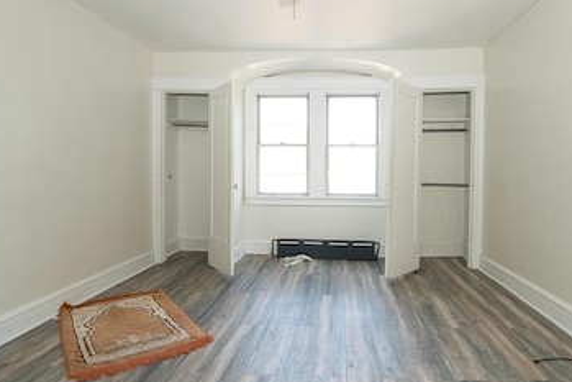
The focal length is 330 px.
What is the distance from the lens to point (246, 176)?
4.78 metres

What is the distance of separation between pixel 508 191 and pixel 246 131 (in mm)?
3266

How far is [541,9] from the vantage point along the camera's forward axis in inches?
97.9

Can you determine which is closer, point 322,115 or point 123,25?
point 123,25

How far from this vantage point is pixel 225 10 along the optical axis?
299cm

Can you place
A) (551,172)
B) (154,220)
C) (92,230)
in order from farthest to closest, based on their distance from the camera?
(154,220)
(92,230)
(551,172)

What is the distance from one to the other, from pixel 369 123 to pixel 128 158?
2971 mm

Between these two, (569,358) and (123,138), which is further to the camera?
(123,138)

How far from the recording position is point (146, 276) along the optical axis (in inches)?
150

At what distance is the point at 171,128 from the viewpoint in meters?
4.57

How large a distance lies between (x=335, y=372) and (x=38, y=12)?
3.28 m

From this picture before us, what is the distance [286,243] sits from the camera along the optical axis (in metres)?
4.46

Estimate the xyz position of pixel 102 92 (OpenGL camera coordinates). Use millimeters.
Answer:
(-1694, 948, -3353)

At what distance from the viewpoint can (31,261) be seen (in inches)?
107

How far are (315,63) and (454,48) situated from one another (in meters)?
1.64

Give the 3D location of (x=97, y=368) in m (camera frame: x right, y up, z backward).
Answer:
(-1.05, -1.00, -2.09)

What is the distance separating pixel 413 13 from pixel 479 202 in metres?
2.19

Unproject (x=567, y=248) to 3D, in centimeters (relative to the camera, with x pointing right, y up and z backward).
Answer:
(207, -41, -224)

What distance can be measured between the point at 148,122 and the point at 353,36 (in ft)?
8.26

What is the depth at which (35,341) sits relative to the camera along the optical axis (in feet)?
8.15

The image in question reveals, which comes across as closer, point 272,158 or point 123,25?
point 123,25

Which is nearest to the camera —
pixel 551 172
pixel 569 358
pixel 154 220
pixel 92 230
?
pixel 569 358

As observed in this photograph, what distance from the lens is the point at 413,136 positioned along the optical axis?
11.9 feet
